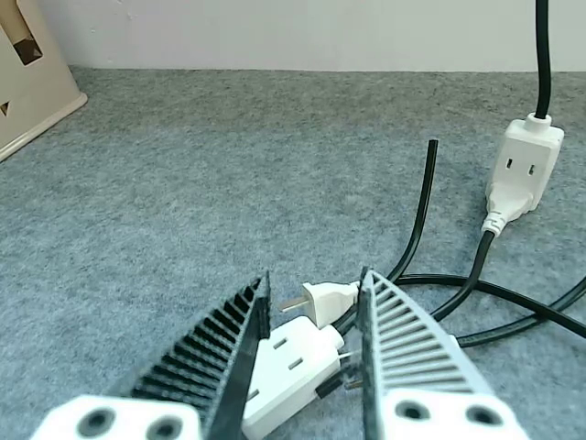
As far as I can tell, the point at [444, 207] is 254 millimeters from the camera.
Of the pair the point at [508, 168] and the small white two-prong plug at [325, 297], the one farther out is the point at [508, 168].
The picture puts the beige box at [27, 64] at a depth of 358 millimeters.
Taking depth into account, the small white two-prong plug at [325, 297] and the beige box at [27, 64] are 340 millimeters apart.
